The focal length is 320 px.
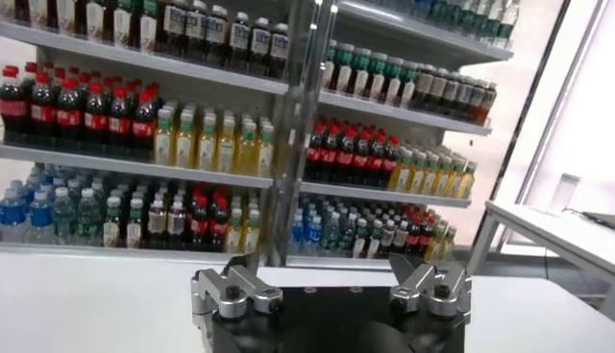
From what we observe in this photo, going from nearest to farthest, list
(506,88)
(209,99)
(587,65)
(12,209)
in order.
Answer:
(12,209), (209,99), (506,88), (587,65)

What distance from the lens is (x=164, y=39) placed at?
103.3 cm

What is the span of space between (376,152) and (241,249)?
686 mm

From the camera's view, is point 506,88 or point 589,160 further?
point 589,160

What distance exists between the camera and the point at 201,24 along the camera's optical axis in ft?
3.396

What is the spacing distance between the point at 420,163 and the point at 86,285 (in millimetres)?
1280

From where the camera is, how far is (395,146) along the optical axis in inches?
53.28

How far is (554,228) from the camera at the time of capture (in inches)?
45.96

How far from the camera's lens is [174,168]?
111.2cm

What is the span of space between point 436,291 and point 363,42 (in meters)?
1.478

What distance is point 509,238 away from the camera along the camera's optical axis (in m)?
2.598

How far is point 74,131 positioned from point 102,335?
2.976 ft

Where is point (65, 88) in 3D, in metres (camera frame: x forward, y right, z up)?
(0.975, -0.752, 0.289)

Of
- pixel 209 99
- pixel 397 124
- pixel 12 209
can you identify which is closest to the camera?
pixel 12 209

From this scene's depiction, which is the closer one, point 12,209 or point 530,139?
point 12,209

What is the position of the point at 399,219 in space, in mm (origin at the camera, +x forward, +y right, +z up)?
(1512, 437, -179)

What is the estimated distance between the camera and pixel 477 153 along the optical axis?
2011 mm

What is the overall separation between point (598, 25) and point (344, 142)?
7.570 ft

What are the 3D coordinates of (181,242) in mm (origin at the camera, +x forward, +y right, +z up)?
(1215, -486, -233)

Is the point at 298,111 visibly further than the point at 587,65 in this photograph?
No

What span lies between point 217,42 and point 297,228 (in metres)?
0.759

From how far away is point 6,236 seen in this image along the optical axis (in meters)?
1.039

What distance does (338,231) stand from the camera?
4.566 ft
